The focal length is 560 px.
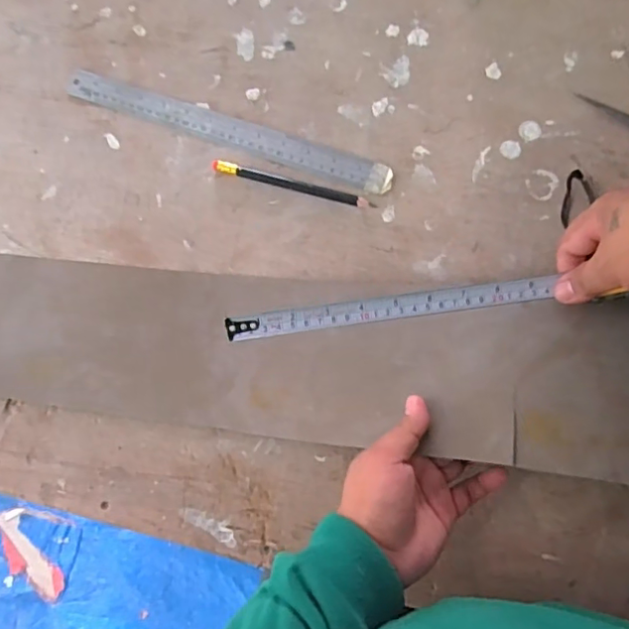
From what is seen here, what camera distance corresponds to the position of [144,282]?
1.717 feet

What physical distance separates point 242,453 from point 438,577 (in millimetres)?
196

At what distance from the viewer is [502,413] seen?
1.350ft

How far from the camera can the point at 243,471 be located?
0.497 m

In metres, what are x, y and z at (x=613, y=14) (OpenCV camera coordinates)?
(0.263, -0.264, 0.494)

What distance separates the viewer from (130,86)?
0.551 meters

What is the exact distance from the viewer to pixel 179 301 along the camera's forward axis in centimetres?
51.6

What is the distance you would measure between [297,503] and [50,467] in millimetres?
236

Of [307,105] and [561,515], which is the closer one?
[561,515]

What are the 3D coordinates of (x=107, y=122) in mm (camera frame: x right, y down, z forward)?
(-203, -188, 551)

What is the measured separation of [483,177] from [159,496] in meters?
0.407

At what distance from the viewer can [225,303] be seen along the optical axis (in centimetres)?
51.2

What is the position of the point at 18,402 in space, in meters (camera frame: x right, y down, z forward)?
(-0.283, 0.084, 0.537)

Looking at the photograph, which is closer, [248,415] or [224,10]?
[248,415]

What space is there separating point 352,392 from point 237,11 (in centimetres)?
38.4

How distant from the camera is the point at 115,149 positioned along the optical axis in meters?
0.547

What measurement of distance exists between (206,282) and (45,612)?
118.6 cm

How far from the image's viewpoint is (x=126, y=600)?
127.1 centimetres

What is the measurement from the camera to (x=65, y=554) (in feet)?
4.267

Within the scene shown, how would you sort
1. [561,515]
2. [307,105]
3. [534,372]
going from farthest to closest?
1. [307,105]
2. [561,515]
3. [534,372]

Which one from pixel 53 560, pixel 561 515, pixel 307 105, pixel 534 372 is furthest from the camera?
pixel 53 560

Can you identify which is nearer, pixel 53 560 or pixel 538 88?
pixel 538 88

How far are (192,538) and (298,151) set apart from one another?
36.4 cm
